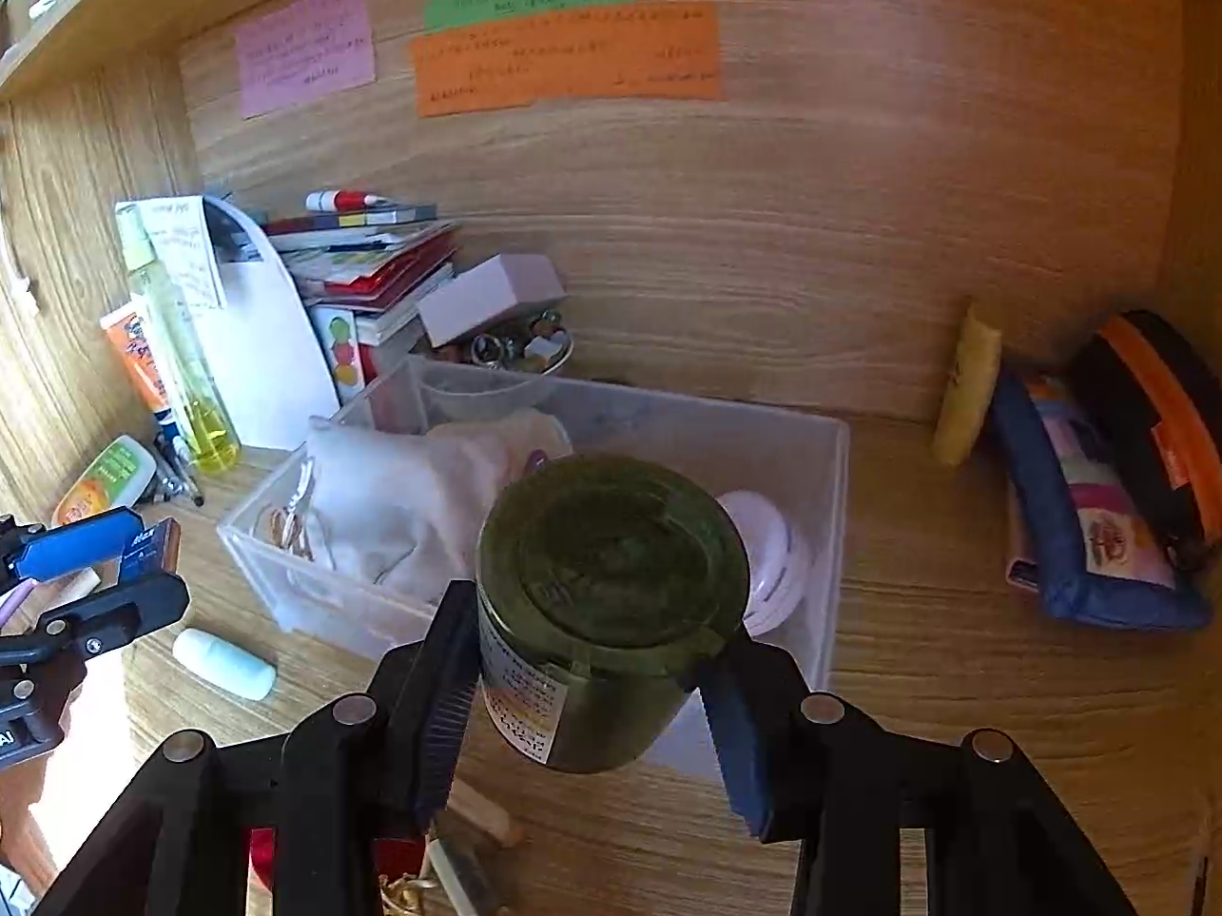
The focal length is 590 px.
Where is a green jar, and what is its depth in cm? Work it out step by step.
Location: (615, 574)
Edge pixels: (479, 614), (743, 614)
Span in pixels = 743 − 479 = 264 px
True span ≈ 4.3 cm
Depth = focal length × true span / span in pixels = 590 × 4.3 / 264 = 9.6 cm
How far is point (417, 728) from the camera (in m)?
0.074
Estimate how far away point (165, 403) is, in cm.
41.4
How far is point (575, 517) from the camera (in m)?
0.100
